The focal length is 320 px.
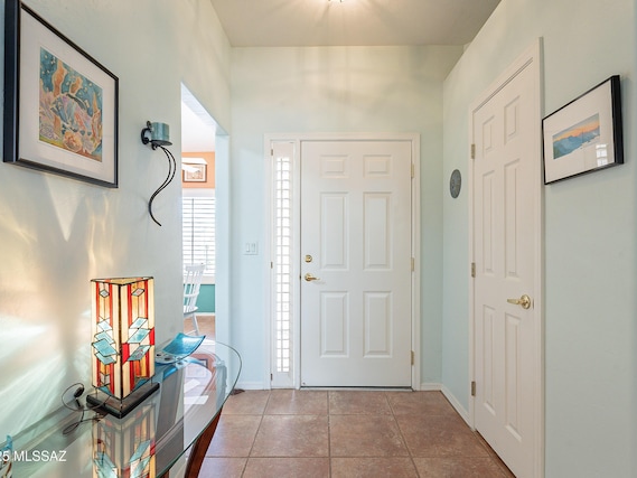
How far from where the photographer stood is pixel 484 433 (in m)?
1.99

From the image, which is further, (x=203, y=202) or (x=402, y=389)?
(x=203, y=202)

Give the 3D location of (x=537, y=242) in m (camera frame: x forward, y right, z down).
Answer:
(1.46, 1.03, 0.02)

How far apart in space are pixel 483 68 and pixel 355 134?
1.03 metres

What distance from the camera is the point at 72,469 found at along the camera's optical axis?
2.40 feet

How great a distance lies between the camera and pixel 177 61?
1765 mm

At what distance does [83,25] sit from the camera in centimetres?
106

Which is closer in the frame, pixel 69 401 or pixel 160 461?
pixel 160 461

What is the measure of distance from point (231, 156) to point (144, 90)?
1309mm

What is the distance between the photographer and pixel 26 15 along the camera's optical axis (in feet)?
2.71

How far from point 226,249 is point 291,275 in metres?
0.58

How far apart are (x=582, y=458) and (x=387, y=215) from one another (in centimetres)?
188

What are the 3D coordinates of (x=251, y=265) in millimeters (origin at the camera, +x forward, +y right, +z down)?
(2769, -574, 232)

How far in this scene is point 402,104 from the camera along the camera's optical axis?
2708 millimetres

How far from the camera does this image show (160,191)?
5.22ft

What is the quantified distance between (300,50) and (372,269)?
1965 mm

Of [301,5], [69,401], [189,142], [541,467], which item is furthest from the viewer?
[189,142]

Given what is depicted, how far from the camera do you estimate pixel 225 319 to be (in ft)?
8.78

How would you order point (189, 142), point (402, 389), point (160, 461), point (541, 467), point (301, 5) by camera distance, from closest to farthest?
point (160, 461)
point (541, 467)
point (301, 5)
point (402, 389)
point (189, 142)

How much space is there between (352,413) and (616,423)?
162cm

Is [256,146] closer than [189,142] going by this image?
Yes

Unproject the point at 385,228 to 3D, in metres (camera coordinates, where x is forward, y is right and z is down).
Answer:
(2.71, 0.58, -0.09)

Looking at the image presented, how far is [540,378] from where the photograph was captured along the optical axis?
145 cm
